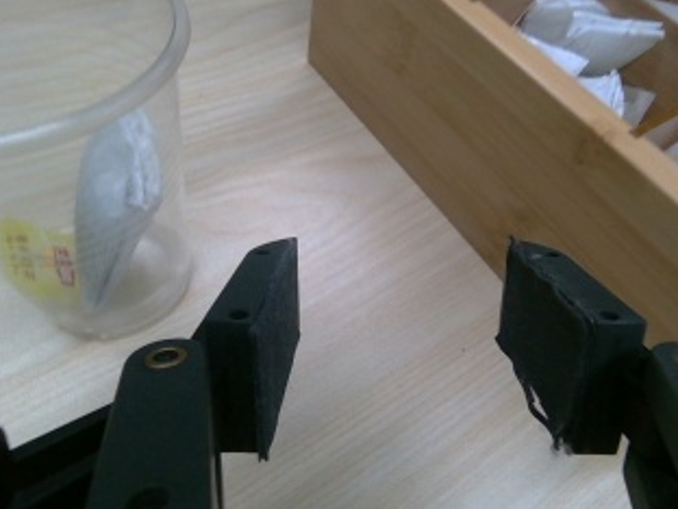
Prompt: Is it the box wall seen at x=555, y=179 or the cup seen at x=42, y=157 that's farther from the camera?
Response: box wall

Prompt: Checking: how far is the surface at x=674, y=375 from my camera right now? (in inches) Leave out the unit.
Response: 2.4

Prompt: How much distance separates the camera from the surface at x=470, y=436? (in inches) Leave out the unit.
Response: 6.0

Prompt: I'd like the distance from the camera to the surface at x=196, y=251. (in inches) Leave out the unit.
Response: 7.0

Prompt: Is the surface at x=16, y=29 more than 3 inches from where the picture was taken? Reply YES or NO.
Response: YES

